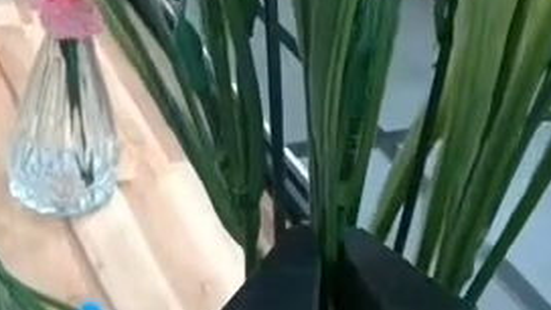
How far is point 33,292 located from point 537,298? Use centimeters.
164.3 cm
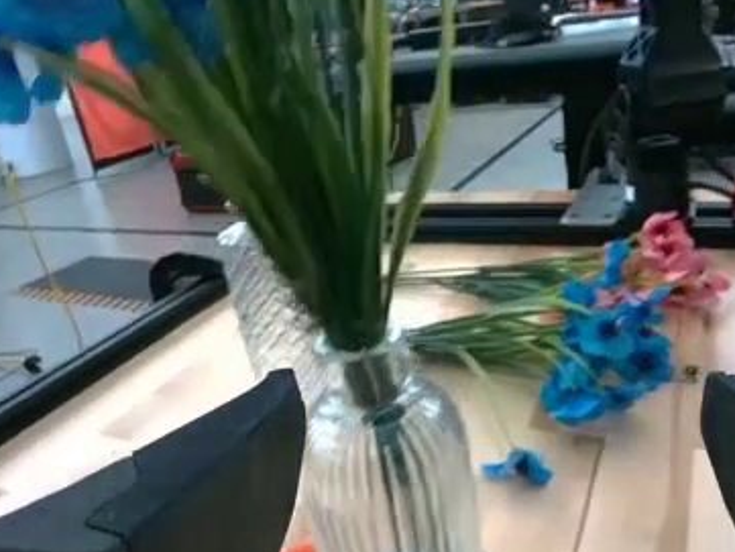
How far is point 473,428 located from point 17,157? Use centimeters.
573.8 cm
